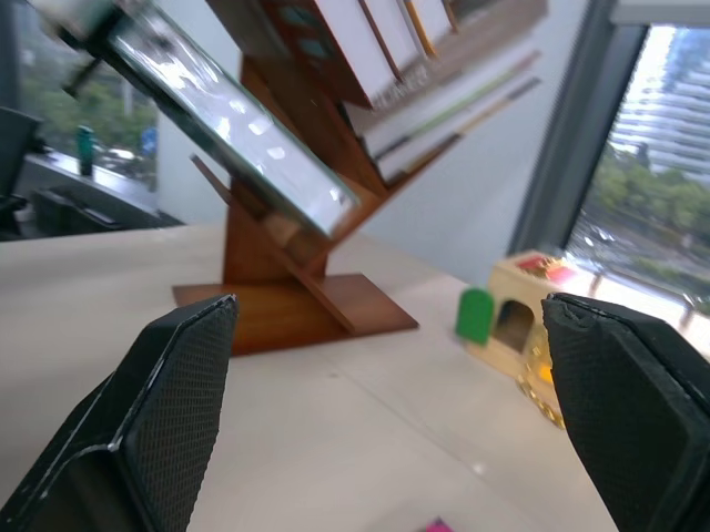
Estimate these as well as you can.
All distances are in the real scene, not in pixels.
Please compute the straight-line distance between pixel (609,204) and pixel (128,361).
92.8 centimetres

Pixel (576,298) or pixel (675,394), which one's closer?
Pixel (675,394)

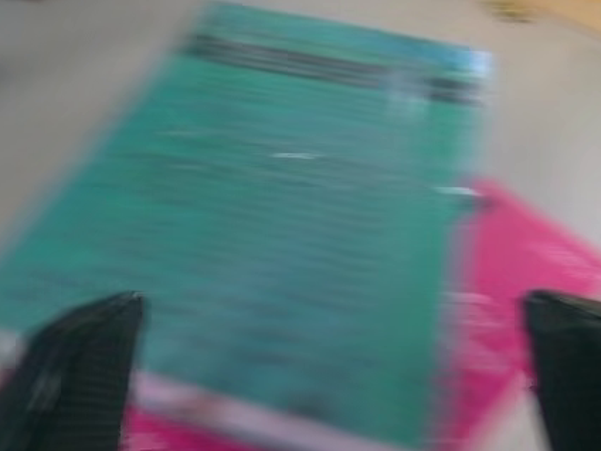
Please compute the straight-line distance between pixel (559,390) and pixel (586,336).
1.2 centimetres

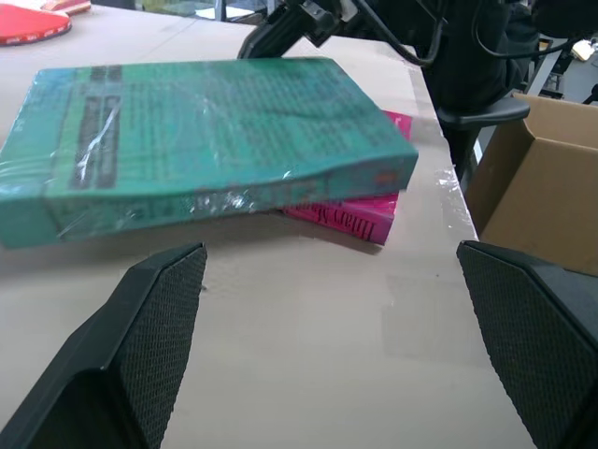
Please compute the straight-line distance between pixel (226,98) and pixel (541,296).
24.7 centimetres

